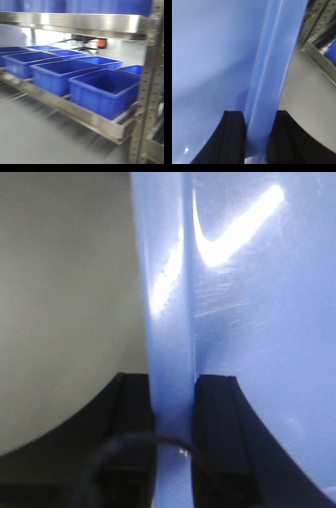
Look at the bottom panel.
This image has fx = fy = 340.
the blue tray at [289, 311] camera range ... 15.1 cm
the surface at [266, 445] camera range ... 7.7 cm
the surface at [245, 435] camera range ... 8.0 cm
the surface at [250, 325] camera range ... 15.4 cm
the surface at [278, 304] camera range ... 15.0 cm
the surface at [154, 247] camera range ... 8.5 cm
